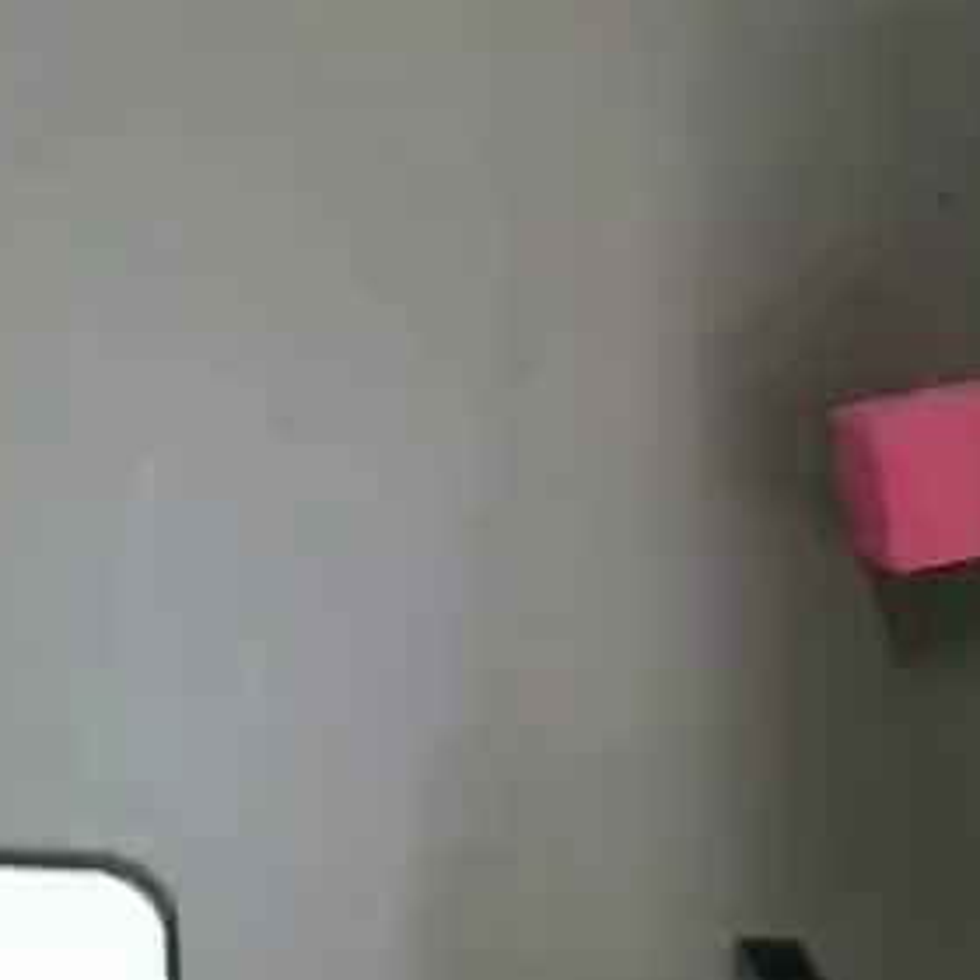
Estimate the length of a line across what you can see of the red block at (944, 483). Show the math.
True size ≈ 6.9 cm
Edge pixels: (927, 388), (958, 560)
Apparent size = sqrt((958 - 927)^2 + (560 - 388)^2) = 175 px
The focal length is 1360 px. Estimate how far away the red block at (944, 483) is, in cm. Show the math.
Distance from the camera = focal length * true size / apparent size = 1360 * 6.9 / 175 = 53.6 cm
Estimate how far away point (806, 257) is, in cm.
56.3
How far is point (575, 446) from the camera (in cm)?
58.0
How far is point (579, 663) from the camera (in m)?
0.593
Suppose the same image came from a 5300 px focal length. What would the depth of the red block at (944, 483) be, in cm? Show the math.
Distance from the camera = focal length * true size / apparent size = 5300 * 6.9 / 175 = 209.0 cm
